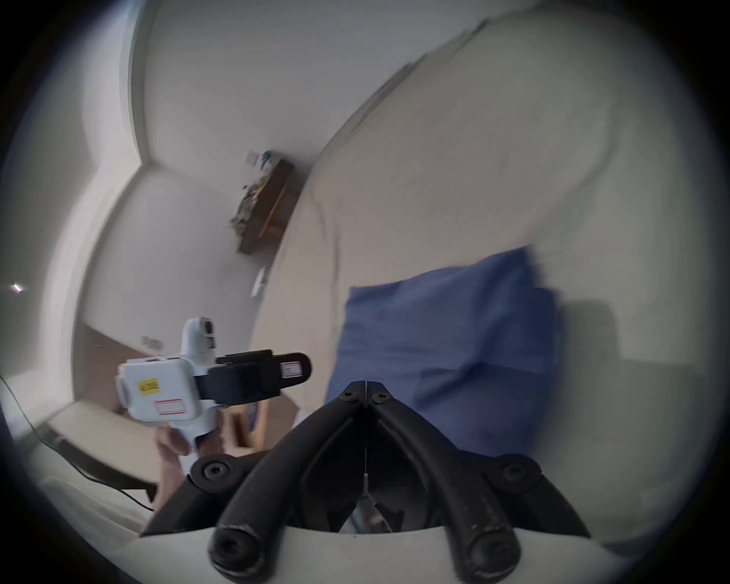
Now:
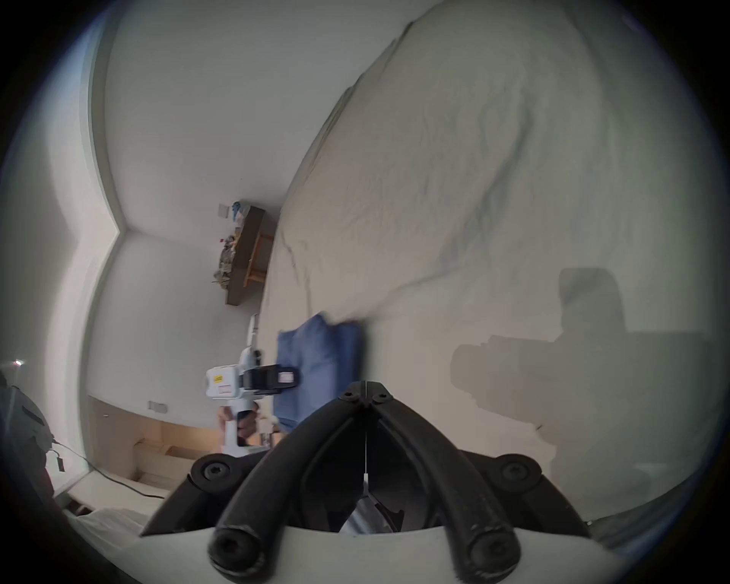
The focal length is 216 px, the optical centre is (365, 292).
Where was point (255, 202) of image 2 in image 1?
[287, 155]
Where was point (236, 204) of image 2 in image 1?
[267, 154]
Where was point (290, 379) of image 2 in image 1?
moved
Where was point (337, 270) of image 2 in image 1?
[377, 234]
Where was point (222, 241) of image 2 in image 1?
[245, 188]
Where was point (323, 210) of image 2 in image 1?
[366, 172]
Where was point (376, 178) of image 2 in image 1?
[439, 150]
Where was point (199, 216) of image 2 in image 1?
[226, 160]
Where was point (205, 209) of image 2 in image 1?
[234, 154]
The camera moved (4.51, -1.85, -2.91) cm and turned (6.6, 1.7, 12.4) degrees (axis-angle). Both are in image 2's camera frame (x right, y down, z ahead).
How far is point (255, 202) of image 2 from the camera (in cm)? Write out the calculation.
Same point in image 1: (287, 155)
Lens distortion: too large to triangulate
Depth ≈ 163.3 cm
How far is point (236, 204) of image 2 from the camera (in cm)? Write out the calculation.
Same point in image 1: (267, 154)
Lens distortion: too large to triangulate
Depth ≈ 152.4 cm
